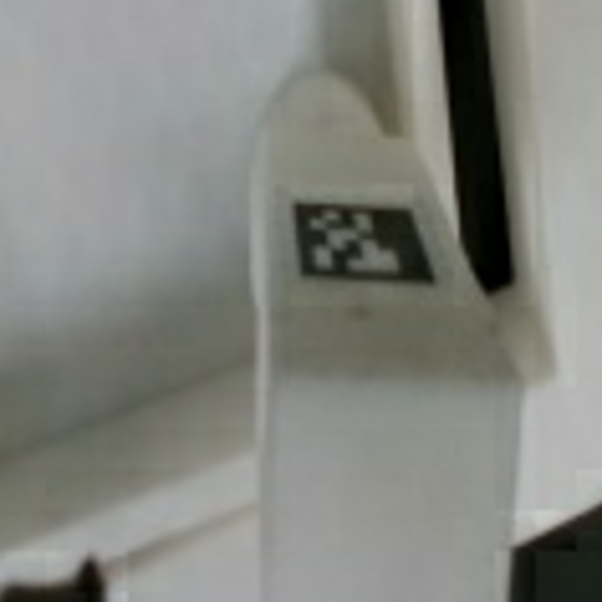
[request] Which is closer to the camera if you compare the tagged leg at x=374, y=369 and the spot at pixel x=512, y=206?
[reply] The tagged leg at x=374, y=369 is the nearer one.
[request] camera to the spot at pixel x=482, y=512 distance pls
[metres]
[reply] The camera is 0.10 m from the spot at pixel x=482, y=512.
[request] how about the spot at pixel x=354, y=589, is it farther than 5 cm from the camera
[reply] Yep.
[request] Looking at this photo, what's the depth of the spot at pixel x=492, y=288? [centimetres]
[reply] Roughly 19 cm.
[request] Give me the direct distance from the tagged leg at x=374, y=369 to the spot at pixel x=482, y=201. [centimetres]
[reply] Estimated: 9 cm.
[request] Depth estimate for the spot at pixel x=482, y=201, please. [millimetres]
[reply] The spot at pixel x=482, y=201 sits about 185 mm away.
